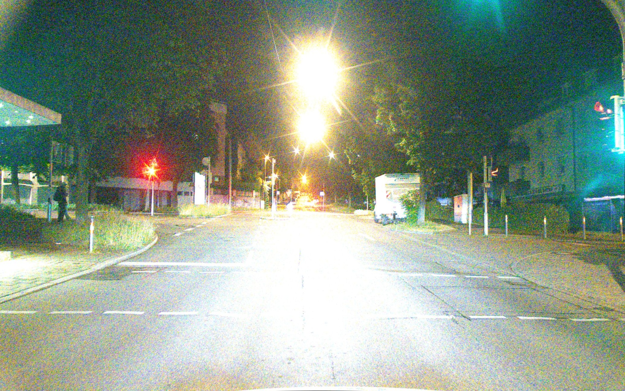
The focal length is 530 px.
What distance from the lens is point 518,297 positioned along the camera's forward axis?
28.2ft

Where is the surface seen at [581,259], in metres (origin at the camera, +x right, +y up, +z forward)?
(6.61, -1.61, 13.17)

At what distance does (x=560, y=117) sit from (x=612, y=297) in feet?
110

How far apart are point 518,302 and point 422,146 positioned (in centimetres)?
1873

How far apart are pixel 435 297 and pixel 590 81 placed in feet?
109

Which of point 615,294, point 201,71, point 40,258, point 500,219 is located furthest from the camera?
point 500,219

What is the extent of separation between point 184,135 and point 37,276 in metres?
39.5

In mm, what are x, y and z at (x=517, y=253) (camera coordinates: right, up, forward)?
(5718, -1684, 15070)

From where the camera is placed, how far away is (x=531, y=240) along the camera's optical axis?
2009cm

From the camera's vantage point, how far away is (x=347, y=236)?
2304 centimetres

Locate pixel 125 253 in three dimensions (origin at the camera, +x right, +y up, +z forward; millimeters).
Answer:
(-4933, -1490, 13482)

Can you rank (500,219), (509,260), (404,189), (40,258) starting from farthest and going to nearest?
(404,189), (500,219), (509,260), (40,258)

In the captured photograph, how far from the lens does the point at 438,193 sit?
60677mm

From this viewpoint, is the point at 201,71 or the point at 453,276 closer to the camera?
the point at 453,276

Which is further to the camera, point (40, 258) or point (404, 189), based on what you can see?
point (404, 189)

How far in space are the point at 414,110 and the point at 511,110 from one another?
689 cm

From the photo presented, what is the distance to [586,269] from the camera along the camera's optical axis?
1169cm

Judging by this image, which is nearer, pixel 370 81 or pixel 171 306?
pixel 171 306

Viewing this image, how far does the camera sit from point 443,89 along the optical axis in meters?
27.5

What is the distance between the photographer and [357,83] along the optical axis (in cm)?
4331

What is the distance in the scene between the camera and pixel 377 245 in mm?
18102

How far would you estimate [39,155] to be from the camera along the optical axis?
1628 inches

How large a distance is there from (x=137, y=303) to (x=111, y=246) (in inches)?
295
